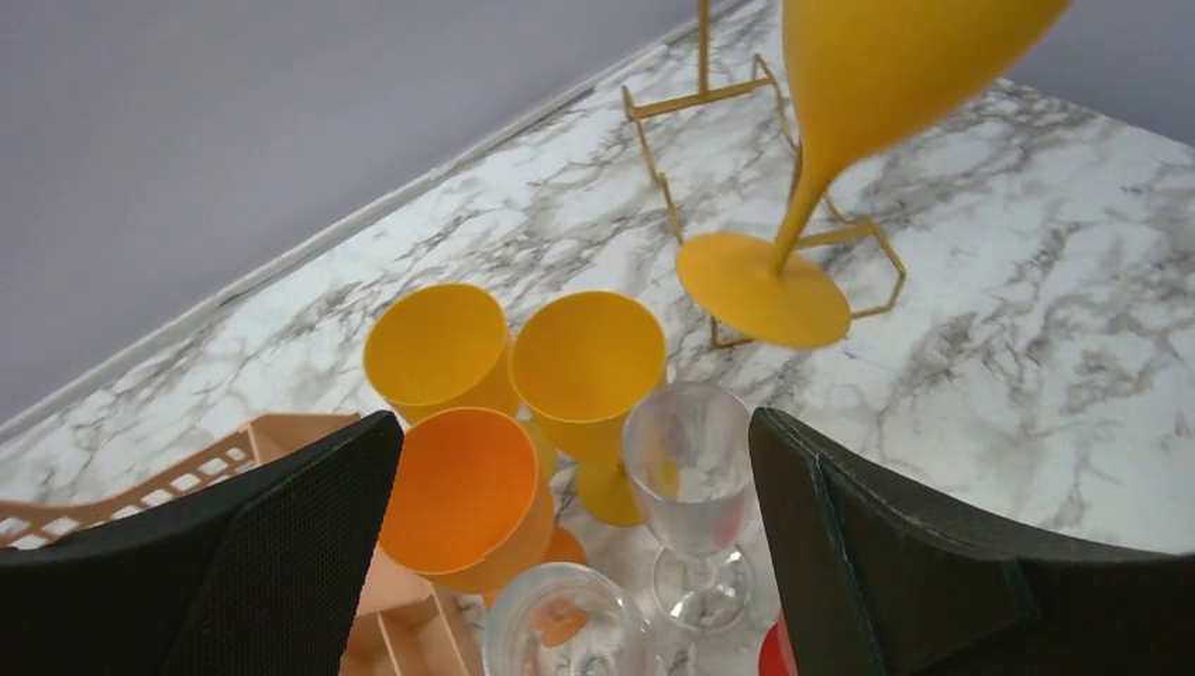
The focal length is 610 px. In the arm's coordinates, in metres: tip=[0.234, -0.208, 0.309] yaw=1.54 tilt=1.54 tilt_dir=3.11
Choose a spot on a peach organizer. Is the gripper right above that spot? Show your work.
Peach organizer: at (409, 637)
Where the gripper would land: (656, 664)
Error right in the picture ≈ -0.155 m
Error up in the picture ≈ 0.016 m
Picture right, in the arm's axes = (cos(yaw), sin(yaw)) = (cos(1.54), sin(1.54)) = (0.031, 1.000)
Picture up, in the arm's axes = (-sin(yaw), cos(yaw)) = (-1.000, 0.031)
Move = error right * picture right + error up * picture up = -0.155 * (0.031, 1.000) + 0.016 * (-1.000, 0.031) = (-0.021, -0.155) m
New position = tip + move = (0.234, -0.208) + (-0.021, -0.155) = (0.213, -0.363) m
Distance to move = sqrt((-0.021)^2 + (-0.155)^2) = 0.156 m
Lined up (within 0.02 m)? 0.156 >= 0.02, so no
